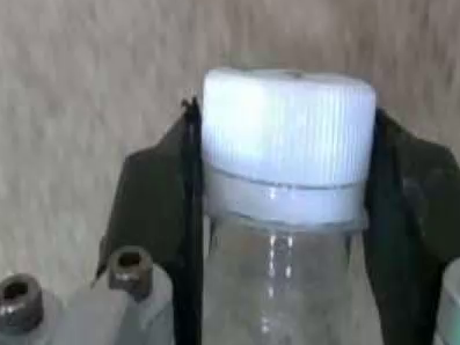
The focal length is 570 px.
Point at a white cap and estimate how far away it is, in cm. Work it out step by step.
Position in the image: (286, 133)
Edges: (201, 140), (369, 155)
Size in the image = √((369 - 201)² + (155 - 140)²) = 169 px
Actual size ≈ 3.4 cm
Distance from the camera = focal length × actual size / size in the image = 570 × 3.4 / 169 = 11.5 cm
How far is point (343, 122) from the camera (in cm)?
11.1
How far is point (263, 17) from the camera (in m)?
0.132
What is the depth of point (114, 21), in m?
0.139
